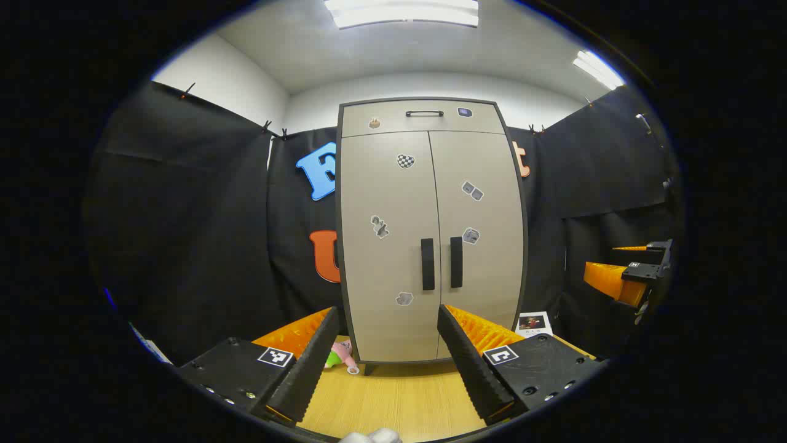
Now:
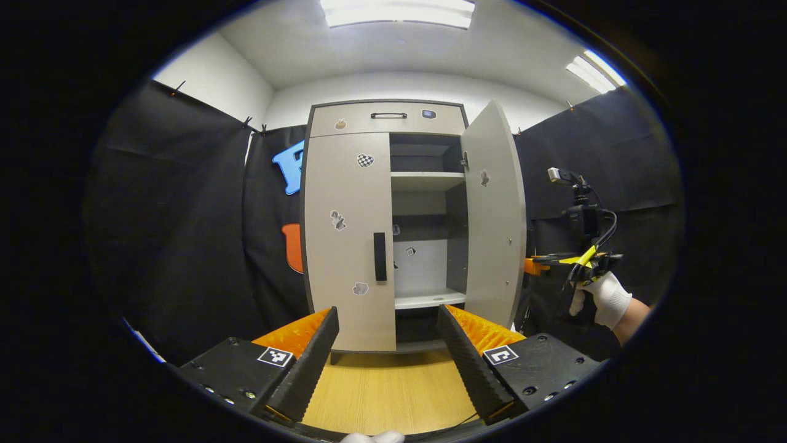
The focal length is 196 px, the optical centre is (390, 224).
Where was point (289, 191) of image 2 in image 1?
[315, 196]
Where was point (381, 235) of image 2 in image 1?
[429, 241]
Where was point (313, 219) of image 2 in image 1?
[351, 226]
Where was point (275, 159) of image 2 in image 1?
[299, 163]
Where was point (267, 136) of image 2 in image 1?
[289, 140]
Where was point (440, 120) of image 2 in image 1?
[477, 119]
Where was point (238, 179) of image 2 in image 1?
[261, 185]
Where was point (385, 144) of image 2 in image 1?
[425, 144]
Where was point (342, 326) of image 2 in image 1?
[381, 338]
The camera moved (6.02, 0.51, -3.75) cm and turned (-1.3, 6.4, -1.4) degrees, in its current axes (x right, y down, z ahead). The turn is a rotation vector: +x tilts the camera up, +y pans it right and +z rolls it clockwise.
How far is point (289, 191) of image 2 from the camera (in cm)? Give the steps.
In image 1: (315, 196)
Lens distortion: too large to triangulate
Depth by eye ≈ 90.2 cm
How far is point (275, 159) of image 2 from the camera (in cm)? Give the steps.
In image 1: (299, 163)
Lens distortion: too large to triangulate
Depth by eye ≈ 88.7 cm
